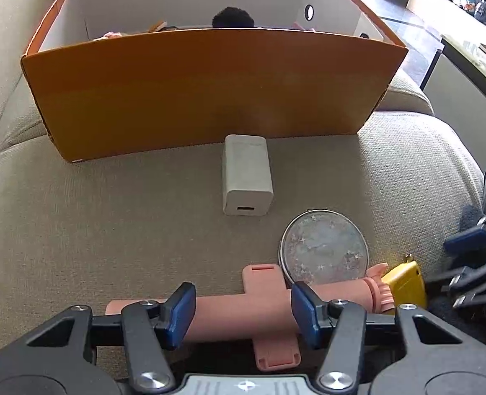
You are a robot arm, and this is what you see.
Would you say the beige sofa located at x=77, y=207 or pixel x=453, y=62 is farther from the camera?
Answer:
The more distant is pixel x=453, y=62.
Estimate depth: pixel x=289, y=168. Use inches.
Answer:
About 10.5 inches.
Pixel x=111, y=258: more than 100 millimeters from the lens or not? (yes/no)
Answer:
yes
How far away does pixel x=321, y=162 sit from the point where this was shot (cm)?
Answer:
I'd say 27.4 centimeters.
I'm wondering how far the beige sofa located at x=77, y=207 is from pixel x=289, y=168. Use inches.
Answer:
7.2 inches or so.
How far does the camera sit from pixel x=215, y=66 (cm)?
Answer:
Estimated at 20.1 centimeters.
